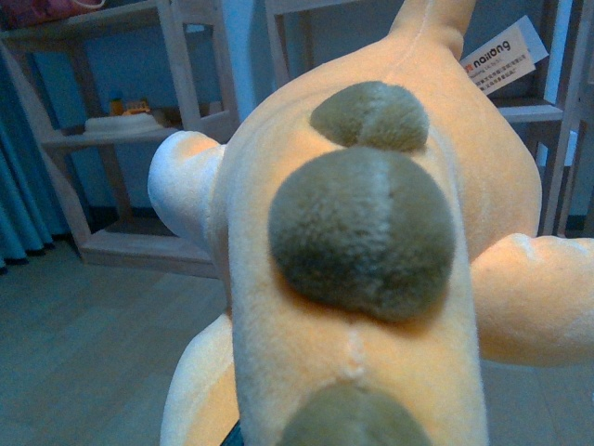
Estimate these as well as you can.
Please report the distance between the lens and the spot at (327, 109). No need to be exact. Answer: 7 cm.
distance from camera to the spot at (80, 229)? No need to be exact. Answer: 141 cm.
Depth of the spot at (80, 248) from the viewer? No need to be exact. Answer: 137 cm.
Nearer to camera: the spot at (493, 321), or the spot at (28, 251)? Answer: The spot at (493, 321).
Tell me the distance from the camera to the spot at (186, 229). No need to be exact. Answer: 13 cm.
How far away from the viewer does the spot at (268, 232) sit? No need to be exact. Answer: 6 cm.
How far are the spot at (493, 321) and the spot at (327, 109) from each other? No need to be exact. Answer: 7 cm.
